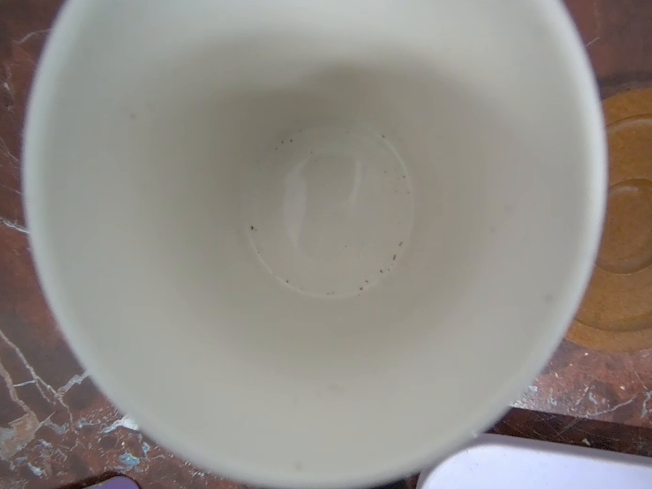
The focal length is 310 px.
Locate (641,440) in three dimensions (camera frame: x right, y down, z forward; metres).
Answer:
(0.171, 0.099, 0.164)

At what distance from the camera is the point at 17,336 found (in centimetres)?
17.5

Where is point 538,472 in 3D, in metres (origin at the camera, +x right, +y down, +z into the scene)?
(0.116, 0.116, 0.167)

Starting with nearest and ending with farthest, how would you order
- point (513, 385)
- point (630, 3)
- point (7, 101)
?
point (513, 385) < point (630, 3) < point (7, 101)

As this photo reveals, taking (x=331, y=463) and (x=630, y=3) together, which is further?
(x=630, y=3)

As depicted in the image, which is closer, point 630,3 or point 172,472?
point 630,3

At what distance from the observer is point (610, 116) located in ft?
0.418

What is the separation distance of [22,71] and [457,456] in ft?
0.912

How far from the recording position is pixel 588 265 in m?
0.045

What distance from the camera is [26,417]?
0.605 ft

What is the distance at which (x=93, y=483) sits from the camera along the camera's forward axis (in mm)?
190

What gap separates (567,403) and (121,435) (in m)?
0.245

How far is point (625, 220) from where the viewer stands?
13.9cm

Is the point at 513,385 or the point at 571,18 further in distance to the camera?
the point at 571,18

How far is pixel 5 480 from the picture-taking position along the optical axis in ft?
0.634

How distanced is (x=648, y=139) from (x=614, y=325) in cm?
7.9

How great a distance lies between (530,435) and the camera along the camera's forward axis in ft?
0.550

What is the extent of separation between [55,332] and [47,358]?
0.052ft

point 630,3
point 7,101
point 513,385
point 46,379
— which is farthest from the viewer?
point 46,379

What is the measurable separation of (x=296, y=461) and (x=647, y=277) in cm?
17.9

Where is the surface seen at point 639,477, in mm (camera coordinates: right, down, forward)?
(169, 117, 165)

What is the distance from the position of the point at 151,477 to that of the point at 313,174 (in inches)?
7.40

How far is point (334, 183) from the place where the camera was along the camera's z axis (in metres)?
0.132
